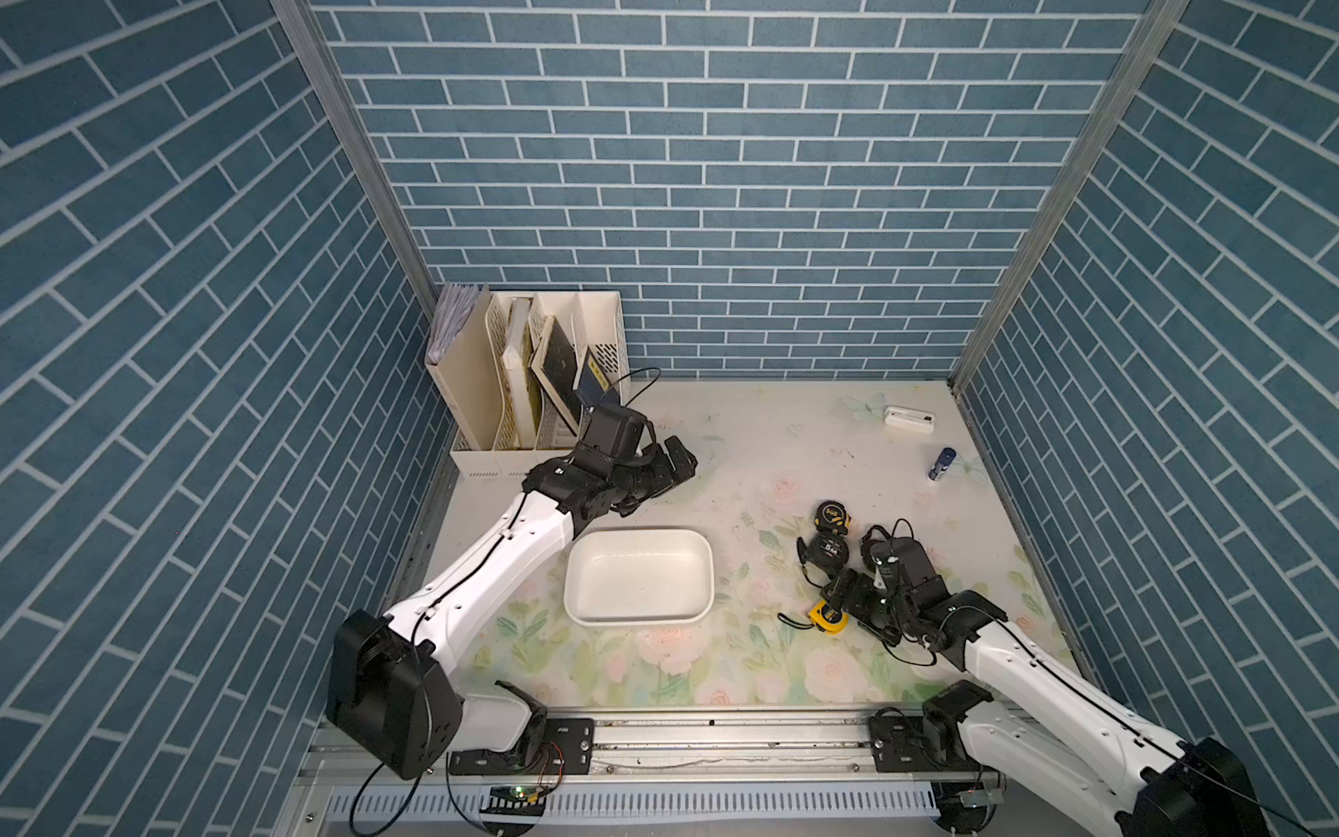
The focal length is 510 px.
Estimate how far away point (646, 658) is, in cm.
83.8
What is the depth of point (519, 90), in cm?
79.4
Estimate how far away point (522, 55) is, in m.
0.762
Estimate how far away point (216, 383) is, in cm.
60.2
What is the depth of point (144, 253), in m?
0.523
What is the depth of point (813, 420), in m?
1.158
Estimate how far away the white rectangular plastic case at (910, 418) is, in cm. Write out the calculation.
Edges: (884, 413), (935, 424)
True span ≈ 11.6 cm
Apparent span = √((935 - 884)² + (424 - 413)²) = 52 px
Depth = focal length · true span / apparent span = 510 · 11.6 / 52 = 113.8 cm
